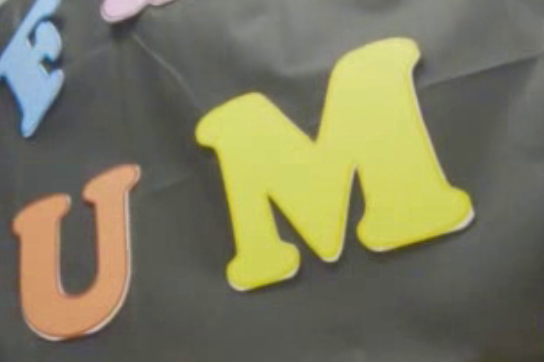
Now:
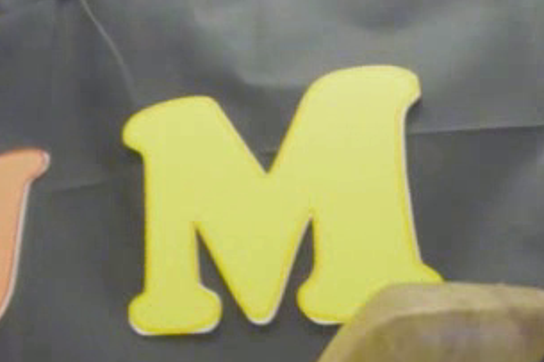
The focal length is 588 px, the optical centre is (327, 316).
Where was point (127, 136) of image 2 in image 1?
[199, 137]
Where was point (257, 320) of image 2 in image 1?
[329, 258]
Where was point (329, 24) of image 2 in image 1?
[339, 14]
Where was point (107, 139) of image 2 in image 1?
[184, 143]
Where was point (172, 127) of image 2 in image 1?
[232, 122]
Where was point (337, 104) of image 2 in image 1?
[358, 76]
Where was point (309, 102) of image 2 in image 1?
[335, 80]
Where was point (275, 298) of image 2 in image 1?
[340, 238]
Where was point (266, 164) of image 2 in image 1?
[312, 135]
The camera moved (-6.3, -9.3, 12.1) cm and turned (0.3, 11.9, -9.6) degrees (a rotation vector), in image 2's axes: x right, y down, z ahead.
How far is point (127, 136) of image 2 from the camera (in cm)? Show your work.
Match in image 1: (199, 137)
Lens distortion: too large to triangulate
Depth by eye ≈ 67.4 cm
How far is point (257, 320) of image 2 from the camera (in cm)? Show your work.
Match in image 1: (329, 258)
Lens distortion: too large to triangulate
Depth by eye ≈ 61.3 cm
